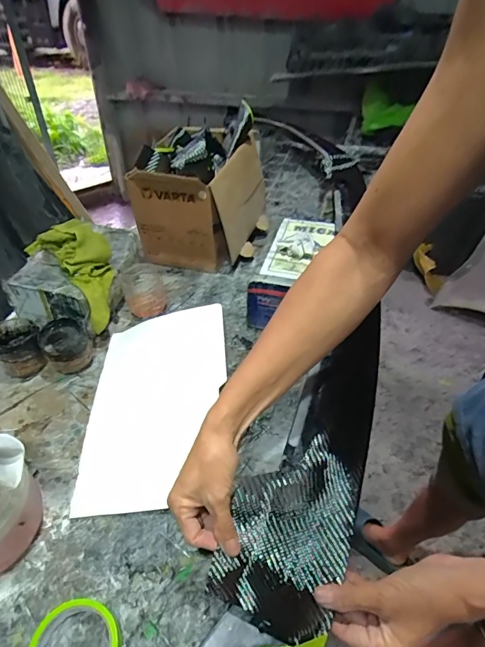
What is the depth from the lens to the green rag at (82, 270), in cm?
71.7
